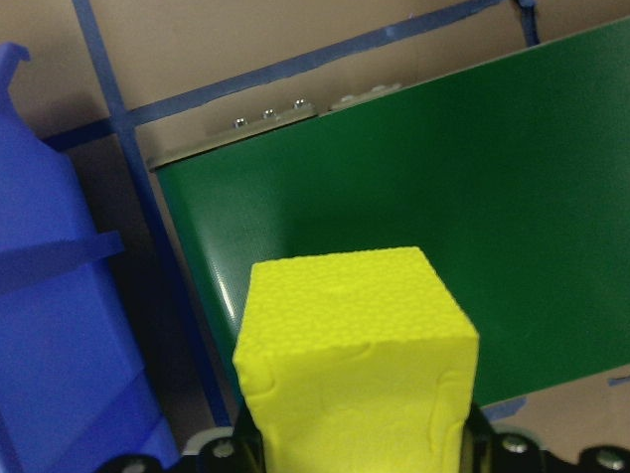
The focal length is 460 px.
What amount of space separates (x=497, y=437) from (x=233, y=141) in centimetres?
15.0

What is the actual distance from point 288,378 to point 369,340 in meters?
0.02

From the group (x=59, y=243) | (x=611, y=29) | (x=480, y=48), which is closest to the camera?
(x=611, y=29)

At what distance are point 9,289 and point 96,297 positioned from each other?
0.07m

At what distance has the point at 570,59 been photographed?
0.19 metres

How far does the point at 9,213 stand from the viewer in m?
0.20

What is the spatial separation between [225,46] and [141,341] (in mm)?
185

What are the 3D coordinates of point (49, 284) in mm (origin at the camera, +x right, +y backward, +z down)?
(-120, -209, 22)

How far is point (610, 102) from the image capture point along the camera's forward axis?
0.640 ft

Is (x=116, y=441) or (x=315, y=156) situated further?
(x=116, y=441)

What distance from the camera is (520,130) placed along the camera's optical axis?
0.20 m

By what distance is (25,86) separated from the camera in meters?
0.27

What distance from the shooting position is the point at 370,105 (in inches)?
7.79

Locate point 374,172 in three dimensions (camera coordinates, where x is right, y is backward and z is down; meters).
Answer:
(0.026, -0.201, -0.028)

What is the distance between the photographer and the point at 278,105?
0.27m

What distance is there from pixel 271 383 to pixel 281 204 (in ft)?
0.32

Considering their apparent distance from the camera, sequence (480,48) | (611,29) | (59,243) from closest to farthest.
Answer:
(611,29), (59,243), (480,48)

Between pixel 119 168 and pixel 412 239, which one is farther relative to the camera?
pixel 119 168

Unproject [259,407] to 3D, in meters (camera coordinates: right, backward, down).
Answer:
(-0.015, -0.127, 0.047)

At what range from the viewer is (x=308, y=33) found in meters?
0.26

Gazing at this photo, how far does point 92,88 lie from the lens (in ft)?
0.89

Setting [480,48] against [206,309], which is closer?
[206,309]

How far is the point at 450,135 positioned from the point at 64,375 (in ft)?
0.65
